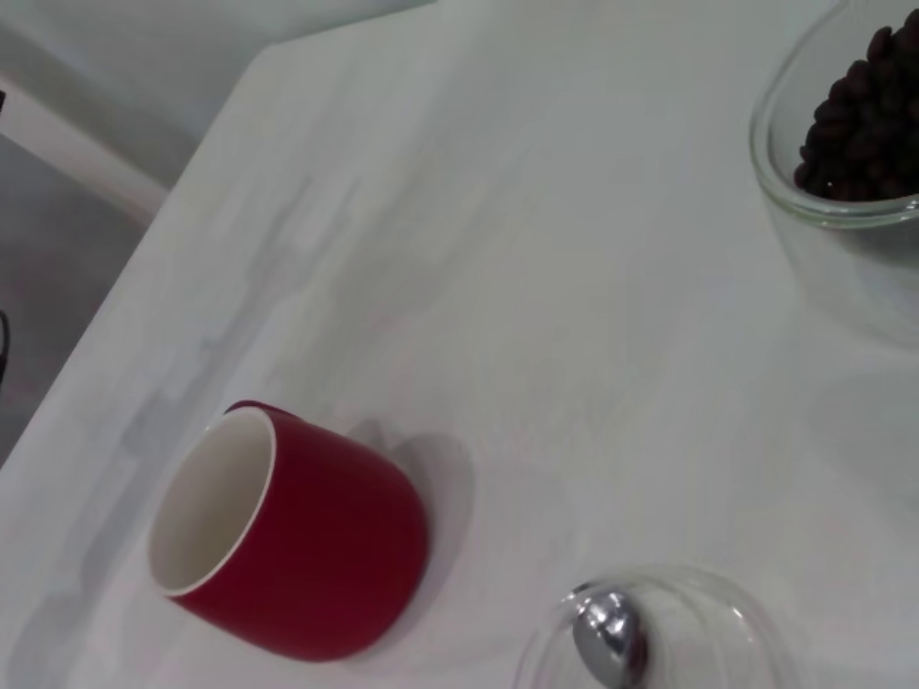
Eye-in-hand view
The breadth of the red cup is about 10.9 cm.
